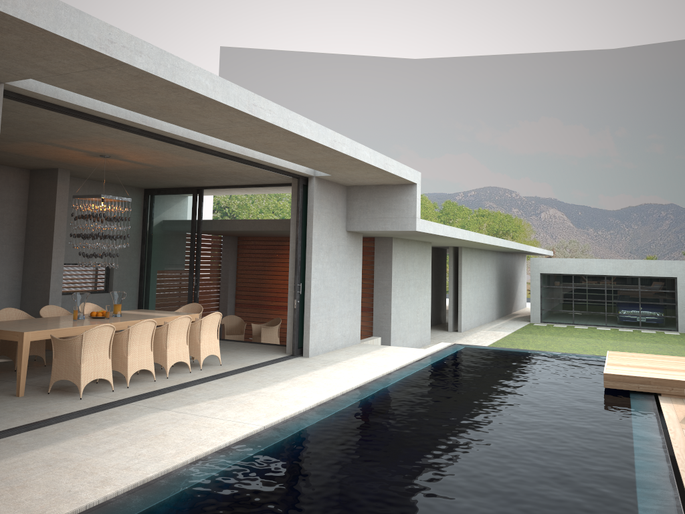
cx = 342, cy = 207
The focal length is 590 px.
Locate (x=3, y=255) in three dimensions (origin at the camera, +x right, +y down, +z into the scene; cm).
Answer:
(-600, 85, 1045)

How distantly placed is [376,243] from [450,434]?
28.7 feet

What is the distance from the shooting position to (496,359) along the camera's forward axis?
10.9m

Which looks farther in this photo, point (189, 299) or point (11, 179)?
point (189, 299)

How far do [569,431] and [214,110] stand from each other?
16.6 ft

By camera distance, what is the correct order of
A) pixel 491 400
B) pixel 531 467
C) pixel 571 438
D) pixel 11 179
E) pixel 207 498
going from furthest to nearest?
pixel 11 179 → pixel 491 400 → pixel 571 438 → pixel 531 467 → pixel 207 498

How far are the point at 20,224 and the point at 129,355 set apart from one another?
461 cm

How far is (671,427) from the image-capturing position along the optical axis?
6.51 meters

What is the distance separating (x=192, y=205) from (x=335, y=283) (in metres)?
3.75

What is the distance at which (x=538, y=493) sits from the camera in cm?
454

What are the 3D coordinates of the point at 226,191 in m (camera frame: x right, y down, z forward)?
(-2.70, -0.36, 13.74)

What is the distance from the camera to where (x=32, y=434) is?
5.69 m

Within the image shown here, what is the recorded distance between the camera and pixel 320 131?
7.83 m

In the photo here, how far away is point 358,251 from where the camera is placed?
12632 mm

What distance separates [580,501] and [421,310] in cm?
1209

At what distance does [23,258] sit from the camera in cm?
1080

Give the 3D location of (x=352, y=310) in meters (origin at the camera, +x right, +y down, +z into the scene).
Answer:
(0.22, 2.15, 12.30)

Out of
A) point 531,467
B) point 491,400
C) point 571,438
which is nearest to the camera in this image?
point 531,467

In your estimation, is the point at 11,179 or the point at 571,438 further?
the point at 11,179

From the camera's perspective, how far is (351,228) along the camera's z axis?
1200 centimetres

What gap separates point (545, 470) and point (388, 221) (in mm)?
6959

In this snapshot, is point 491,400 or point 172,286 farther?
point 172,286

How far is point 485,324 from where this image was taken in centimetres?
2365
